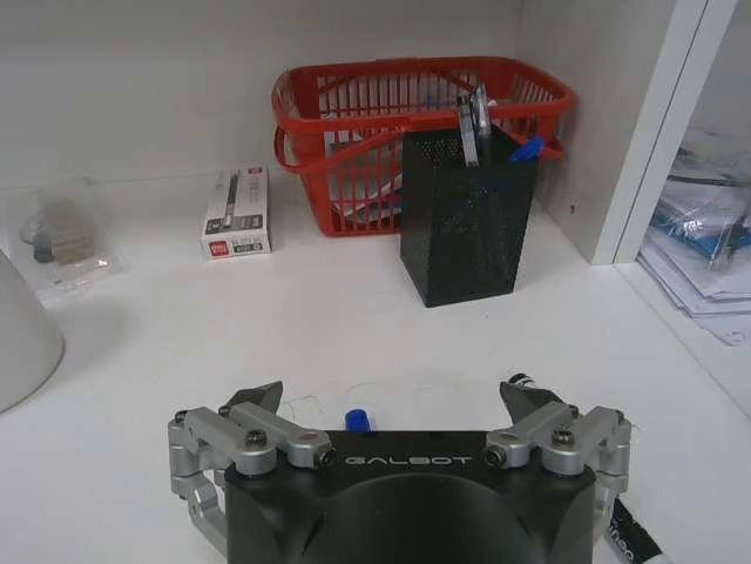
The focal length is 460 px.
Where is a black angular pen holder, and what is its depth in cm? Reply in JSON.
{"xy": [465, 214], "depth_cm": 30.3}
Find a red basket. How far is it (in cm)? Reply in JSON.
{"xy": [384, 99], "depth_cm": 50.0}
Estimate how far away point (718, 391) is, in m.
0.277
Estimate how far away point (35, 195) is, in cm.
49.2
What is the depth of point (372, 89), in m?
0.495
